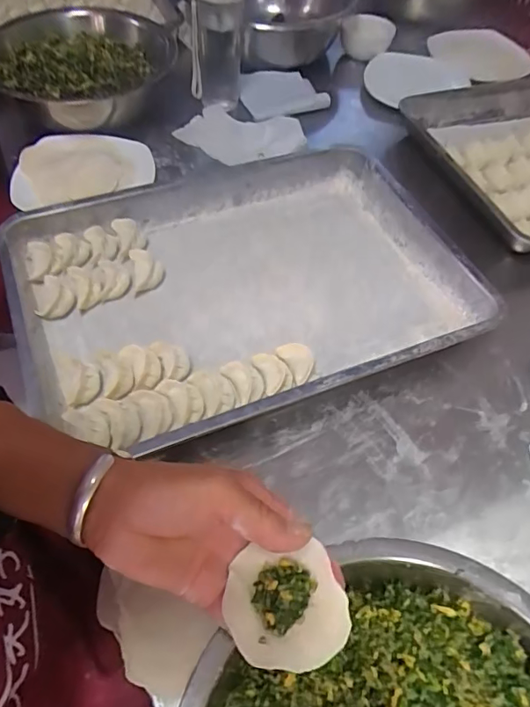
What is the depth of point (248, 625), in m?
0.285
